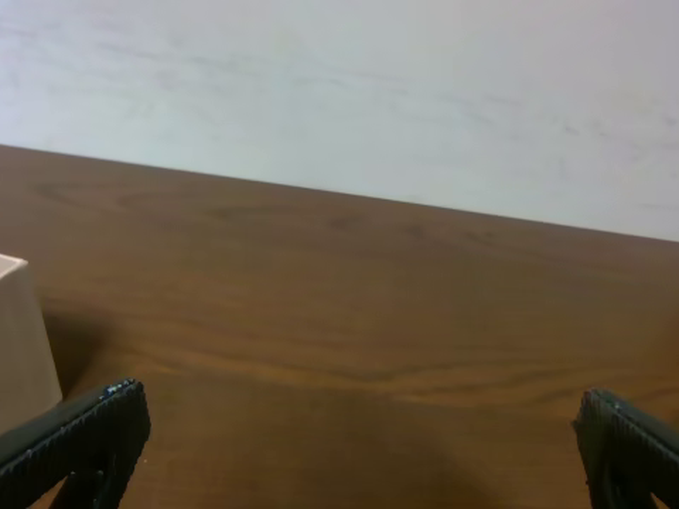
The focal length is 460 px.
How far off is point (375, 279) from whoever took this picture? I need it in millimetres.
453 millimetres.

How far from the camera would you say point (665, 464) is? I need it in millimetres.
About 67 millimetres from the camera.

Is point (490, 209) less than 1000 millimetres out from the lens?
yes

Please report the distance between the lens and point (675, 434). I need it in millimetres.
70 millimetres.

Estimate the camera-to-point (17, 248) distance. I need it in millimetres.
419 millimetres, roughly.

